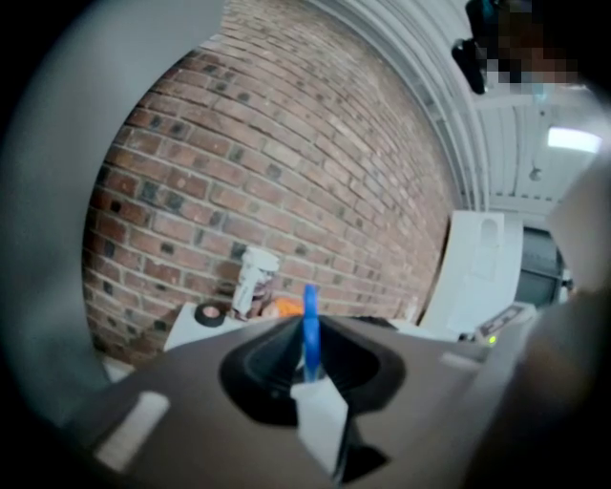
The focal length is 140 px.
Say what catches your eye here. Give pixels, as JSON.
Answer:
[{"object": "blue handle", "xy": [310, 325]}]

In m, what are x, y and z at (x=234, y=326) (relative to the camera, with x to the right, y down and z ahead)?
(-0.172, 0.193, 0.296)

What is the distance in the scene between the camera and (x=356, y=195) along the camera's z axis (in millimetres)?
510

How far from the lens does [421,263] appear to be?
92.1 cm

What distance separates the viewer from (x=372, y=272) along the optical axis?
63.1 centimetres

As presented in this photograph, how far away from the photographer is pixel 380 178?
56.1 cm

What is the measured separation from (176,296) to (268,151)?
1.536 ft

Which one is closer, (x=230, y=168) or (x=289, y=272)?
(x=230, y=168)

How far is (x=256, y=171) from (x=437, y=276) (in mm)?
1783

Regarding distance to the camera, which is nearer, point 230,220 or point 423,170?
point 230,220

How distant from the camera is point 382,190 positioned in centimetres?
57.6

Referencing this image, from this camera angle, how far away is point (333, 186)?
45.8 cm

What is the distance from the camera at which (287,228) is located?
41.2 cm

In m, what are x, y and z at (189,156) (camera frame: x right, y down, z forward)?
(-0.287, -0.220, 0.261)

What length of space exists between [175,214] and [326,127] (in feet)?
1.73

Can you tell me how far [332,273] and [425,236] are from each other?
0.88 meters

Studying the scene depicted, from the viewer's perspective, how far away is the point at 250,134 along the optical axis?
1.036ft

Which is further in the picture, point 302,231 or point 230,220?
point 302,231
